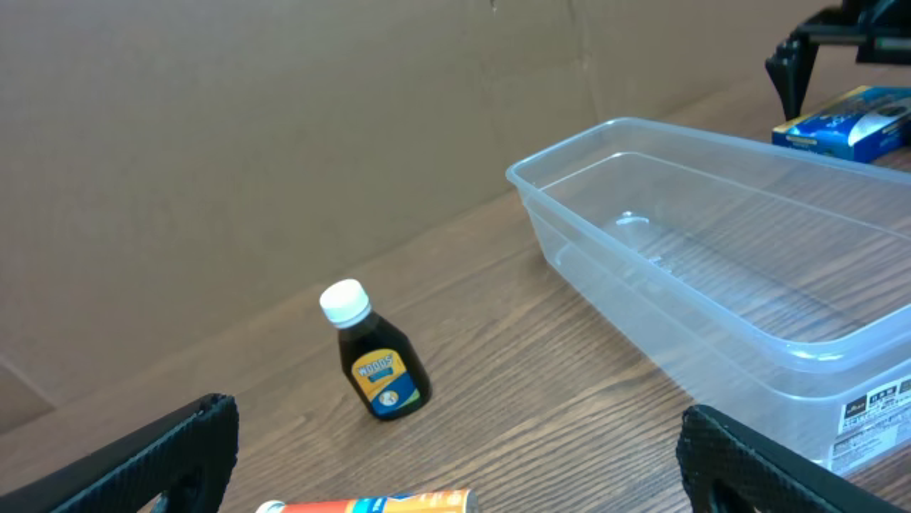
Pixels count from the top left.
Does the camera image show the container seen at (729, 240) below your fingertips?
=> No
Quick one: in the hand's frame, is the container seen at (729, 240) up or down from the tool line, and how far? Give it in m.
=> Down: 0.077 m
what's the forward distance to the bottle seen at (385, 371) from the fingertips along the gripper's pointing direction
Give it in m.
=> Approx. 0.187 m
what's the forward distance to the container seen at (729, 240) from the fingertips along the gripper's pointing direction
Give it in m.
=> Approx. 0.267 m
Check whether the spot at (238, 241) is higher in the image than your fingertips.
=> Yes
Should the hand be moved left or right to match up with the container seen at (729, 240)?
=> Right
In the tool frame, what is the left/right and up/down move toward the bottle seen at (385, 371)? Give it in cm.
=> Left: 5.1 cm / down: 14.3 cm
